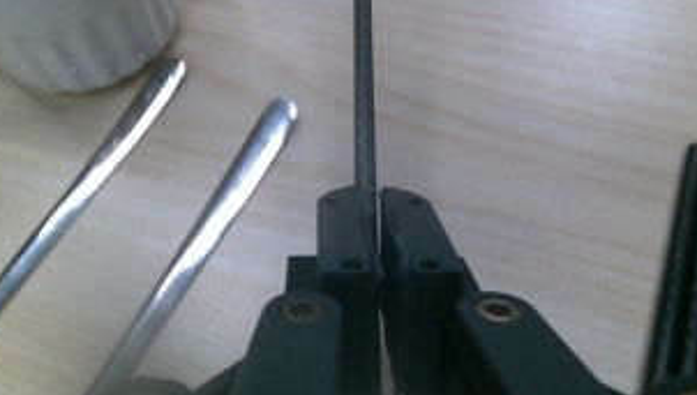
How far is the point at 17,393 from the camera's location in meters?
0.116

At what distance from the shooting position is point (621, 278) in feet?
0.425

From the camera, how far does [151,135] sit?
0.153 metres

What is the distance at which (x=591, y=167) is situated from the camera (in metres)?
0.146

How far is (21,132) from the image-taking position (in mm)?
153

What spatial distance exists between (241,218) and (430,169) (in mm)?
56

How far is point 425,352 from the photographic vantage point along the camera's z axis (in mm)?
72

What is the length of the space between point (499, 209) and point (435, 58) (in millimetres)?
57

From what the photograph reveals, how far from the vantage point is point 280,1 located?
0.181 meters

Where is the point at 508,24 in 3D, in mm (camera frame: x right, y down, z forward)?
(55, -59, 174)

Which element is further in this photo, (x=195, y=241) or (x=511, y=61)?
(x=511, y=61)

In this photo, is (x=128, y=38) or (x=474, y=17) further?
(x=474, y=17)

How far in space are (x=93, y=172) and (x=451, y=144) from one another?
0.351ft

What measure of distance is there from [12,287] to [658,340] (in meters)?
0.163

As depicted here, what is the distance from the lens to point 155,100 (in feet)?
0.518

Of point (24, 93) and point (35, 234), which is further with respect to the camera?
point (24, 93)

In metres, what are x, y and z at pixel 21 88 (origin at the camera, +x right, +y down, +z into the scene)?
(-0.110, -0.037, 0.163)

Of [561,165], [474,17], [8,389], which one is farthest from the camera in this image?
[474,17]

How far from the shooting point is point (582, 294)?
128 millimetres

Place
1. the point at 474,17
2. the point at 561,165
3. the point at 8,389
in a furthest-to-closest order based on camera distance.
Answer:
1. the point at 474,17
2. the point at 561,165
3. the point at 8,389

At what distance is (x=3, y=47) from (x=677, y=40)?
0.690ft

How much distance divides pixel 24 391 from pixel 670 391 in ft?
0.428

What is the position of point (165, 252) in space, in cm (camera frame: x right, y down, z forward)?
(-5.0, 1.5, 13.4)
